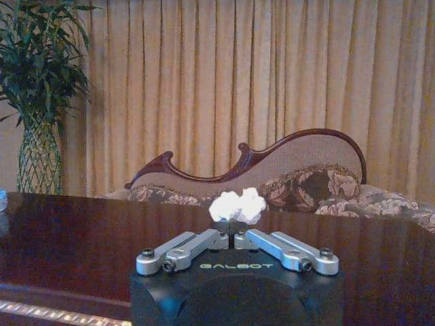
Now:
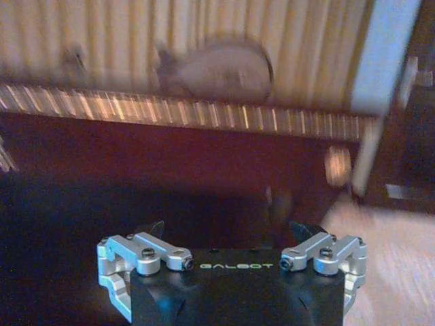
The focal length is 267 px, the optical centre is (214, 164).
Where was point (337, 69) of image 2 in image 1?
out of view
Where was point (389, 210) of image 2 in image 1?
out of view
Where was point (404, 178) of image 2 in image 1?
out of view
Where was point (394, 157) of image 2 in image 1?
out of view
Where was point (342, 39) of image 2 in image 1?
out of view
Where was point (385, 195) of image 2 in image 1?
out of view
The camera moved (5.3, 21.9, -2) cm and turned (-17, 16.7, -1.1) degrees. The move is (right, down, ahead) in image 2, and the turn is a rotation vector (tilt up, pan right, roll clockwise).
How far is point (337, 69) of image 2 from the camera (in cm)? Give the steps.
In image 1: out of view, so can't triangulate
Depth by eye ≈ 223.4 cm
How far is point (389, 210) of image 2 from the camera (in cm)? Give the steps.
In image 1: out of view, so can't triangulate
Depth by eye ≈ 184.0 cm
